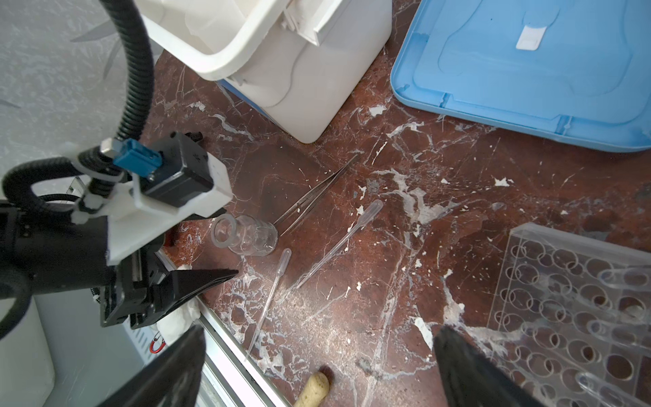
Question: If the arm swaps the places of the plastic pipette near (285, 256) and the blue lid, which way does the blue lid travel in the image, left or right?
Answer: left

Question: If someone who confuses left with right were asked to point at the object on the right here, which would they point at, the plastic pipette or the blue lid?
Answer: the plastic pipette

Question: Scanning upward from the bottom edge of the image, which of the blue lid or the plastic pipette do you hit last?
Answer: the blue lid

